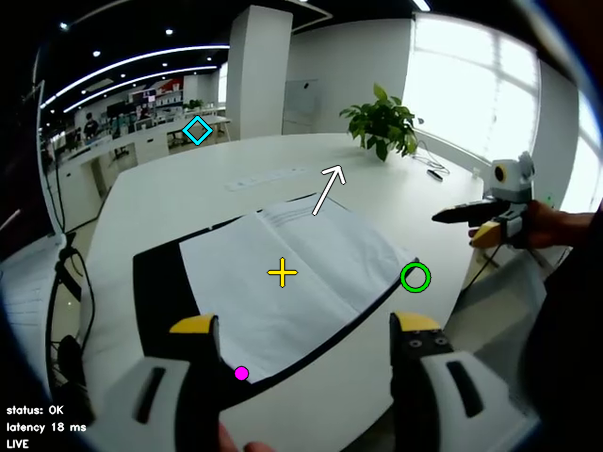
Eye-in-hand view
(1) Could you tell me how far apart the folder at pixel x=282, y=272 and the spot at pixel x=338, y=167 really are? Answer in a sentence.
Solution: The real-world distance between the folder at pixel x=282, y=272 and the spot at pixel x=338, y=167 is approximately 56.4cm.
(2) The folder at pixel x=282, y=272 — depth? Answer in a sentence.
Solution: The folder at pixel x=282, y=272 has a depth from the camera of 30.8cm.
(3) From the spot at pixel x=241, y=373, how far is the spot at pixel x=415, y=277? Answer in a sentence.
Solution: The distance separating the spot at pixel x=241, y=373 and the spot at pixel x=415, y=277 is roughly 32.6cm.
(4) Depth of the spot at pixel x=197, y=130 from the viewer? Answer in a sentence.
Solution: The spot at pixel x=197, y=130 has a depth from the camera of 391.5cm.
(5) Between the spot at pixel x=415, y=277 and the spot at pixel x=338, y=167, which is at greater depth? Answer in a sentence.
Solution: Between the spot at pixel x=415, y=277 and the spot at pixel x=338, y=167, the object deeper in the scene is the spot at pixel x=338, y=167.
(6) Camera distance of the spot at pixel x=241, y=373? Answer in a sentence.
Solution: The distance from the camera to the spot at pixel x=241, y=373 comes out to 17.7cm.
